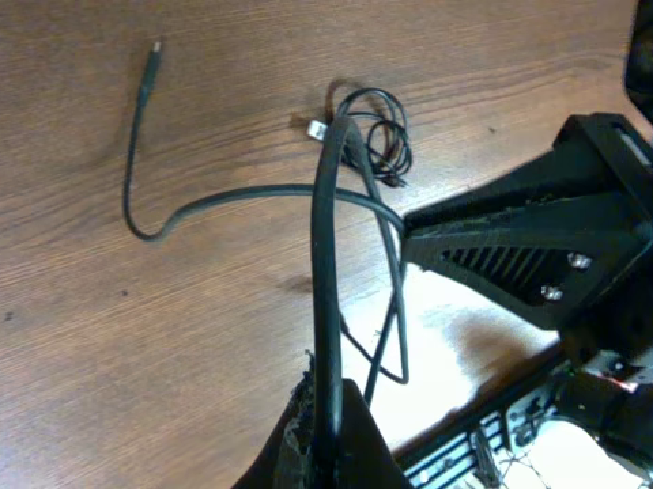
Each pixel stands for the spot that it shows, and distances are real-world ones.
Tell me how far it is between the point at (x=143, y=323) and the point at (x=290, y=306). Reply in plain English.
The distance separating the point at (x=143, y=323) and the point at (x=290, y=306) is roughly 114 millimetres.
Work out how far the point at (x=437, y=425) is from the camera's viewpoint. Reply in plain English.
The distance from the camera to the point at (x=437, y=425) is 472 millimetres.
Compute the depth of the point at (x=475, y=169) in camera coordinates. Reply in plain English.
Measured from the camera, the point at (x=475, y=169) is 429 millimetres away.
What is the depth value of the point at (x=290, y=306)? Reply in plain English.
From the lens, the point at (x=290, y=306) is about 371 millimetres away.
